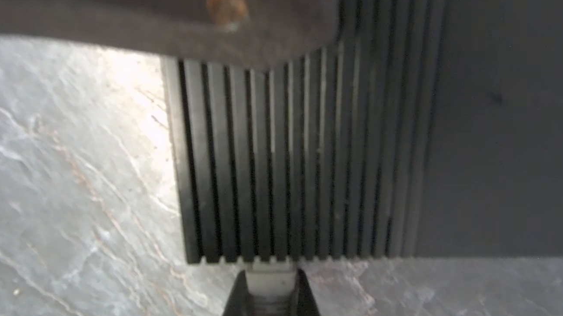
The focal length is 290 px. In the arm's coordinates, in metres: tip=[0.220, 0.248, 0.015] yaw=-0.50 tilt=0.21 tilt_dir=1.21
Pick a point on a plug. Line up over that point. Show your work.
Plug: pixel (270, 283)
Going straight down, the gripper lands at: (263, 287)
Gap right in the picture ≈ 0.002 m
Gap up in the picture ≈ 0.011 m
Picture right, in the arm's axes = (cos(yaw), sin(yaw)) = (cos(-0.50), sin(-0.50)) = (0.878, -0.479)
Picture up, in the arm's axes = (-sin(yaw), cos(yaw)) = (0.479, 0.878)
Move = gap right * picture right + gap up * picture up = 0.002 * (0.878, -0.479) + 0.011 * (0.479, 0.878) = (0.007, 0.009) m
New position = tip + move = (0.220, 0.248) + (0.007, 0.009) = (0.227, 0.257) m
Length of the move = sqrt(0.007^2 + 0.009^2) = 0.011 m
Lined up already (within 0.02 m)? 0.011 < 0.02, so yes
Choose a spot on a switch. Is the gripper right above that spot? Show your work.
Switch: pixel (478, 96)
Going straight down, the gripper lands at: (263, 287)
Gap right in the picture ≈ 0.040 m
Gap up in the picture ≈ 0.063 m
Picture right, in the arm's axes = (cos(yaw), sin(yaw)) = (cos(-0.50), sin(-0.50)) = (0.878, -0.479)
Picture up, in the arm's axes = (-sin(yaw), cos(yaw)) = (0.479, 0.878)
Move = gap right * picture right + gap up * picture up = 0.040 * (0.878, -0.479) + 0.063 * (0.479, 0.878) = (0.065, 0.036) m
New position = tip + move = (0.220, 0.248) + (0.065, 0.036) = (0.285, 0.284) m
Length of the move = sqrt(0.065^2 + 0.036^2) = 0.074 m
Lined up (within 0.02 m)? 0.074 >= 0.02, so no
